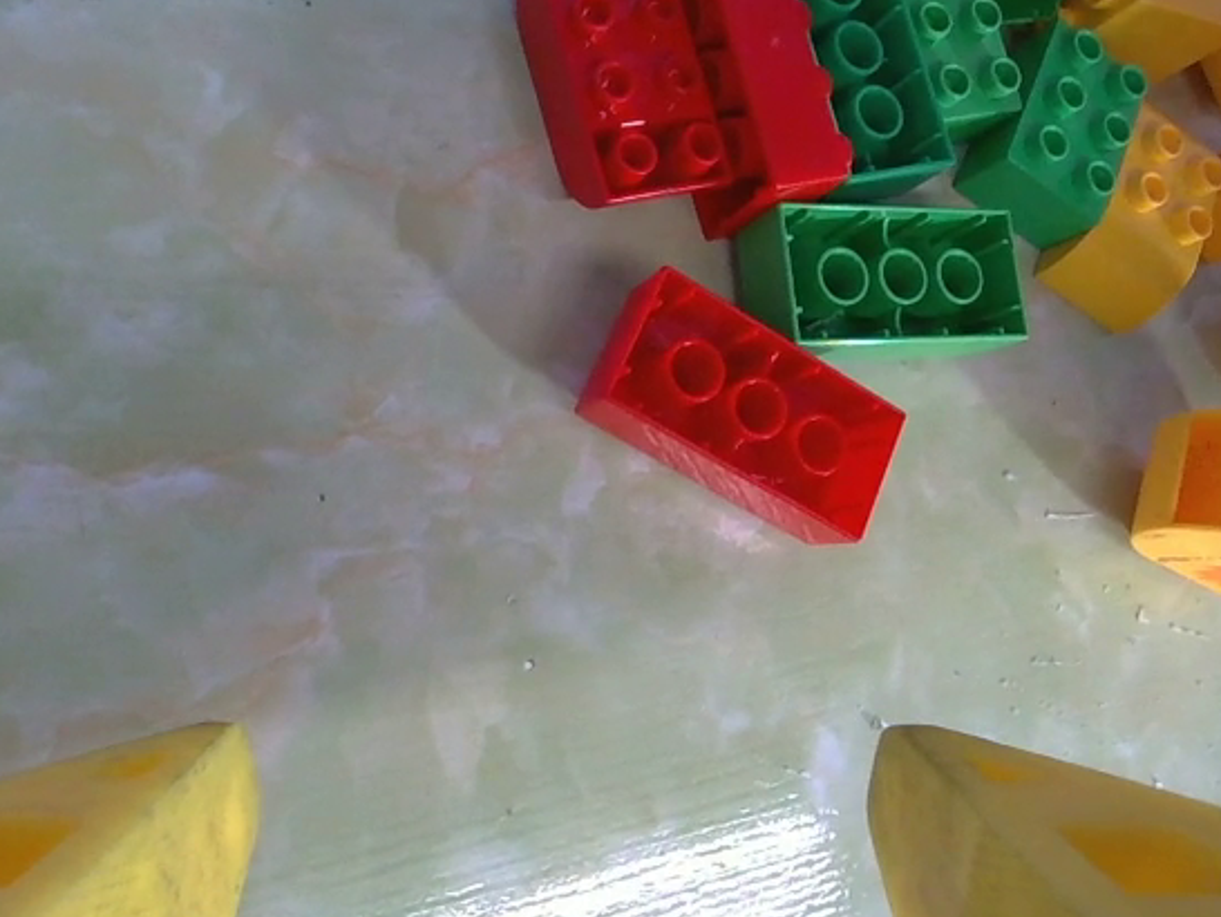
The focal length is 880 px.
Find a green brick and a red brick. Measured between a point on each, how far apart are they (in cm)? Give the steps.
Green brick: at (904, 280), depth ≈ 20.2 cm
Red brick: at (743, 403), depth ≈ 18.6 cm
Gap in the image plane ≈ 5.0 cm
Depth gap = 20.2 - 18.6 = 1.6 cm
Distance = √(gap in the image plane² + depth gap²) = √(5.0² + 1.6²) = 5.2 cm
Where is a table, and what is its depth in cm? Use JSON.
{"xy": [175, 352], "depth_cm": 17.0}
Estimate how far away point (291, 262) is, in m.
0.18
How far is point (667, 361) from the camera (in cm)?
17.7
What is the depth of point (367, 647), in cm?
17.3
